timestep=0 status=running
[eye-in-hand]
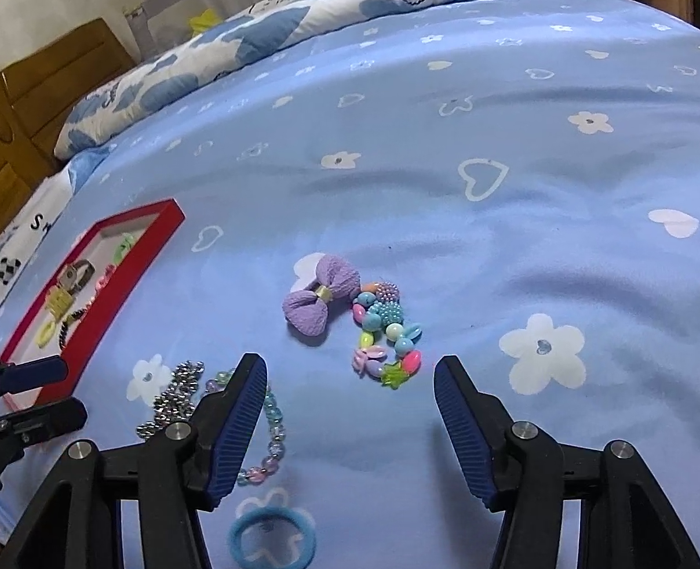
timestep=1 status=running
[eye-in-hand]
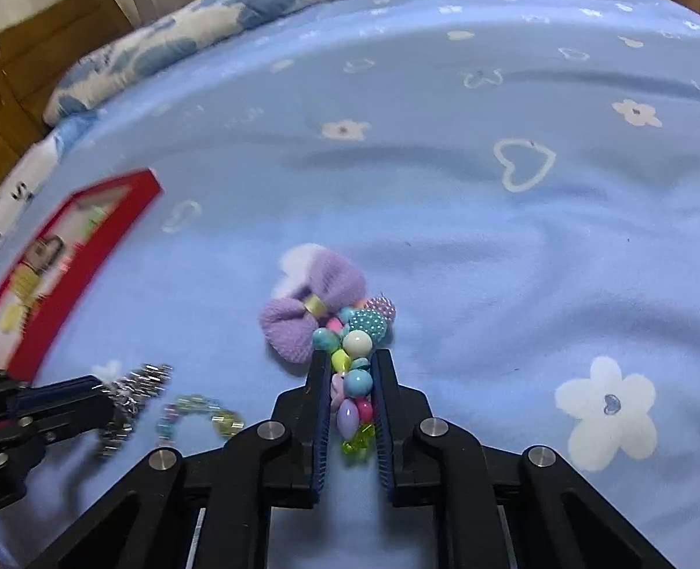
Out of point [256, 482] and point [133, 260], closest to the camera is point [256, 482].
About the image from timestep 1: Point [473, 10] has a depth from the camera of sixteen inches.
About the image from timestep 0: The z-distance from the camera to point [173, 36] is fifty-one inches.
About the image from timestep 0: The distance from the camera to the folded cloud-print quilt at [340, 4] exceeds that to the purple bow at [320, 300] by twenty-one inches.
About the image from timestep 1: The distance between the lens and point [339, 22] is twenty inches.
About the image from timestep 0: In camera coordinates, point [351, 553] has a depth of four inches.
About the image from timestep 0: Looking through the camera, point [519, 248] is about seven inches away.
